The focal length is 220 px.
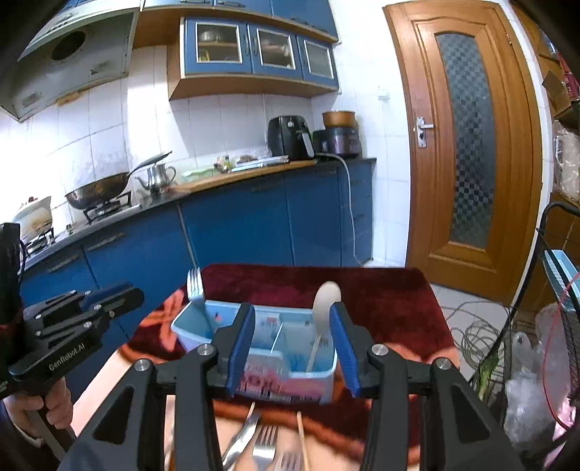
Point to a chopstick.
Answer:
[302, 438]

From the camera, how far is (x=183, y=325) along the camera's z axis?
0.818 feet

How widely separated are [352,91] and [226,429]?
5.720ft

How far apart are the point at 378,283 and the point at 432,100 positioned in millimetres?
1126

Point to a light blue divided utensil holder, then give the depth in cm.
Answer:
(196, 328), 26.7 cm

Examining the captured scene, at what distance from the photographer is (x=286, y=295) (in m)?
0.436

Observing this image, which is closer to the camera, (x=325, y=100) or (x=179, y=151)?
(x=179, y=151)

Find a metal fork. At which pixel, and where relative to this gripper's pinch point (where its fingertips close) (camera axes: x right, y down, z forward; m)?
(195, 284), offset (-0.128, 0.008, 0.145)

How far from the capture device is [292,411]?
0.717 feet

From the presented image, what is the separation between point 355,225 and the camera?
4.591 ft

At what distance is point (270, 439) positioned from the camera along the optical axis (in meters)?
0.181

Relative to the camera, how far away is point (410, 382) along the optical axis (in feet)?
0.199

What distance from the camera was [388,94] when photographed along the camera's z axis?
3.432ft

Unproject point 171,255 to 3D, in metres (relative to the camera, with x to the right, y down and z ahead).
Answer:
(-0.420, 0.014, 0.707)

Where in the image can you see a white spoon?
(325, 301)

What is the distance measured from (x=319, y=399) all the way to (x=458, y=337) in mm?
1065

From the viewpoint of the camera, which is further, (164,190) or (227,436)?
(164,190)

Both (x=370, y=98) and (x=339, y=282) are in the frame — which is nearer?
(x=339, y=282)

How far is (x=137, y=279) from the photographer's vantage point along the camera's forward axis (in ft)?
2.088

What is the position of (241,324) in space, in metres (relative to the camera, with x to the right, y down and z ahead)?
(-0.022, 0.033, 0.096)

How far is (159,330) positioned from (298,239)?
2.691ft
